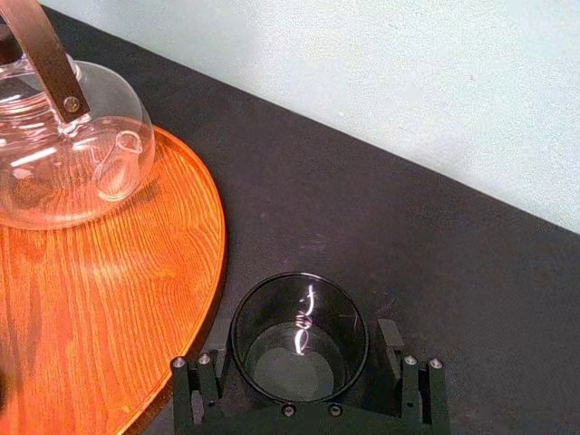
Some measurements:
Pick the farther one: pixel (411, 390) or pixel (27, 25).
pixel (27, 25)
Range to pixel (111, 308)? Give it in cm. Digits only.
23.4
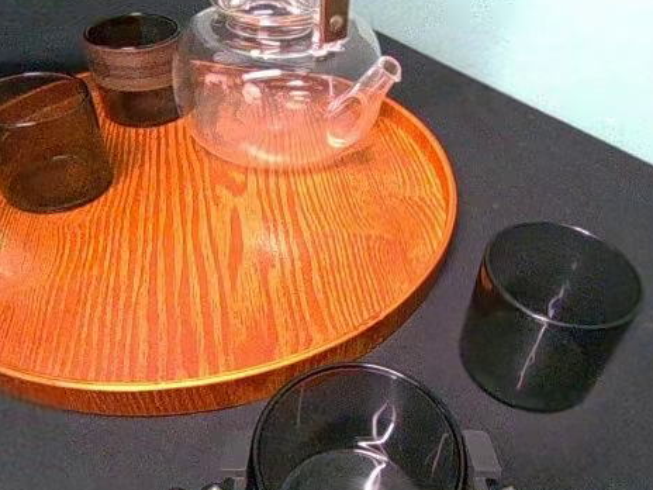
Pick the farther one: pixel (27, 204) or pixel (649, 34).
pixel (649, 34)
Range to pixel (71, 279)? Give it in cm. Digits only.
29.6
